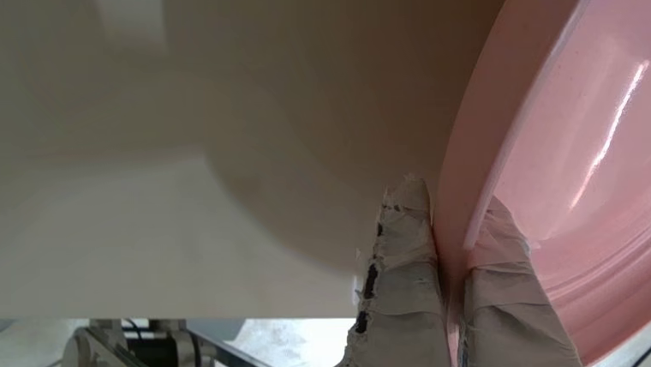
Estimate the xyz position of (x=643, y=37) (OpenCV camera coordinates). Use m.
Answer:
(0.099, -0.046, 0.163)

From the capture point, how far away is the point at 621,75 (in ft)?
0.553

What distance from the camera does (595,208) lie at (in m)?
0.197

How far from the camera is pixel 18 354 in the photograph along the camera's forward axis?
4.335 feet

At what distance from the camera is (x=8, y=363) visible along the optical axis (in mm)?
1326

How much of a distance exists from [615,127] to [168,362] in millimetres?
693

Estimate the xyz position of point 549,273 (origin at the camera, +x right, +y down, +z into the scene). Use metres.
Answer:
(0.084, 0.033, 0.195)

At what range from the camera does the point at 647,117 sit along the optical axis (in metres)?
0.184

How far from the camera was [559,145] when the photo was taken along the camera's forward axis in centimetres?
17.2

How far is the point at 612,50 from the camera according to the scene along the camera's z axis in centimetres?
16.1

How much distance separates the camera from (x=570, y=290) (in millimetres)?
201

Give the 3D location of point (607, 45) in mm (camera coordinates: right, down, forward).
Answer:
(84, -41, 158)

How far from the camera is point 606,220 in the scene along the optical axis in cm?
20.0
